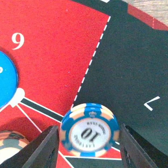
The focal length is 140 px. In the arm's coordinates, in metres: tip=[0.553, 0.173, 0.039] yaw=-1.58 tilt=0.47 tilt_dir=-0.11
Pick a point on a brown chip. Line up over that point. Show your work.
Brown chip: at (0, 147)
Going straight down, the gripper lands at: (89, 132)
Offset right in the picture ~ -0.062 m
Offset up in the picture ~ -0.010 m
Picture right, in the arm's axes = (cos(yaw), sin(yaw)) = (cos(-1.58), sin(-1.58)) = (-0.009, -1.000)
Picture up, in the arm's axes = (-sin(yaw), cos(yaw)) = (1.000, -0.009)
Move = offset right * picture right + offset up * picture up = -0.062 * (-0.009, -1.000) + (-0.010) * (1.000, -0.009) = (-0.009, 0.062) m
New position = tip + move = (0.553, 0.173) + (-0.009, 0.062) = (0.544, 0.235) m
Distance to move = sqrt((-0.009)**2 + 0.062**2) = 0.063 m
Lined up to begin with (within 0.02 m)? 0.063 >= 0.02, so no
